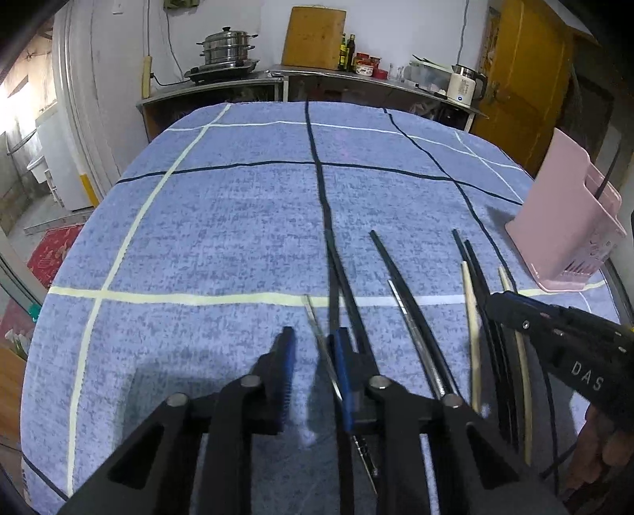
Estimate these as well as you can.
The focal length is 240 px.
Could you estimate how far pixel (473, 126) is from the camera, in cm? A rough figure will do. Estimated at 104 cm.
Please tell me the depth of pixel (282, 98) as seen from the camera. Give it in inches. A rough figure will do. It's roughly 36 in from the lens.
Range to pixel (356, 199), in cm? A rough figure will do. That's 20 cm.
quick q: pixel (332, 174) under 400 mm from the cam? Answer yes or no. Yes.
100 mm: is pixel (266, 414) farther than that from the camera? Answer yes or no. No.
